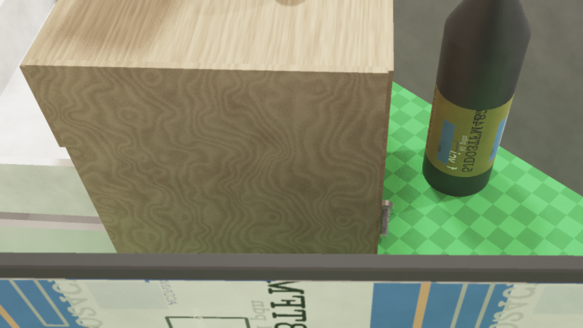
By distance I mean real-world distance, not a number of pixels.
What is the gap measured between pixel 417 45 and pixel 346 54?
98.5cm

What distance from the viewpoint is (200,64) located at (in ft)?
1.337

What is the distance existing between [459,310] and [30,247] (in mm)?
485

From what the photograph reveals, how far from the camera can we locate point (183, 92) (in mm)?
422

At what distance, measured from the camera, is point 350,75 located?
1.302ft

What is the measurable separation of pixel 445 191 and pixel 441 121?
0.380ft

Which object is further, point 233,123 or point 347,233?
point 347,233

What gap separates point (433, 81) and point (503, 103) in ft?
2.284

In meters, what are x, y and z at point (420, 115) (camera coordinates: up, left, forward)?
(0.070, -0.187, 0.900)

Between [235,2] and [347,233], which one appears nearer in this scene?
[235,2]

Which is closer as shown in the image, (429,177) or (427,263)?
(427,263)

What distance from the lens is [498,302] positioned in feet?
0.875

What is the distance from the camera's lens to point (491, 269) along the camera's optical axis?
0.249 metres

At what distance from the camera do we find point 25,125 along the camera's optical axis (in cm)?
64.8

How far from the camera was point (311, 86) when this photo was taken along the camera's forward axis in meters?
0.407

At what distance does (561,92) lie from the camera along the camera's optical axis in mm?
1127

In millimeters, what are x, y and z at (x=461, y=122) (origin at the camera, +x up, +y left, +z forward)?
(47, -192, 705)
